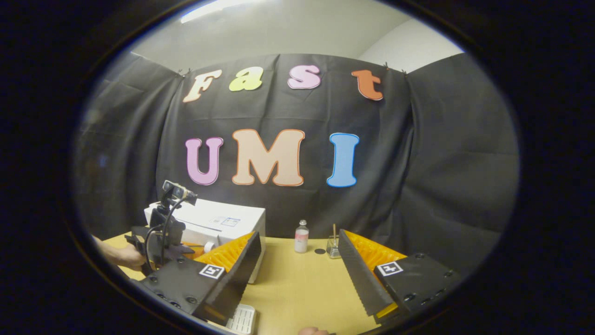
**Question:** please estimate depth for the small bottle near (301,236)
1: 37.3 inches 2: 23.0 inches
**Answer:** 2: 23.0 inches

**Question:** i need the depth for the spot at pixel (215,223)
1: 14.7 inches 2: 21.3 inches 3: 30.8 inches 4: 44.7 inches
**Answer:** 1: 14.7 inches

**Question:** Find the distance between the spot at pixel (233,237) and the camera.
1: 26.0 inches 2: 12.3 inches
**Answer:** 2: 12.3 inches

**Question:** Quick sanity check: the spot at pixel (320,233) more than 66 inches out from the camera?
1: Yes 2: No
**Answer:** 2: No

